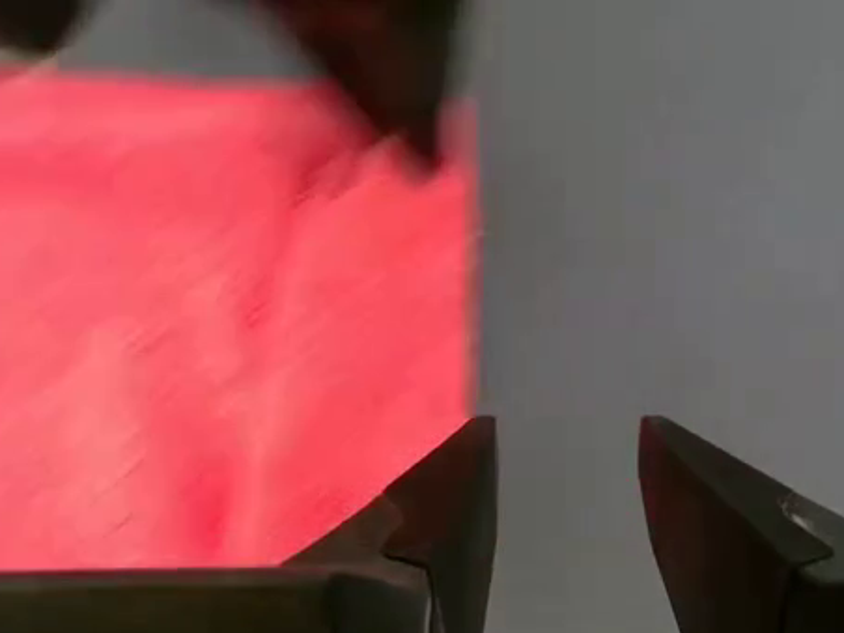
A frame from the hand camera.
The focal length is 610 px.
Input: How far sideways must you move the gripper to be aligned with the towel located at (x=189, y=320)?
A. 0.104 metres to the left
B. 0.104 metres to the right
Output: A
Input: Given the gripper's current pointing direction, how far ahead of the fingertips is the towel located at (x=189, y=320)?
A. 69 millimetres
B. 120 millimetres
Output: A
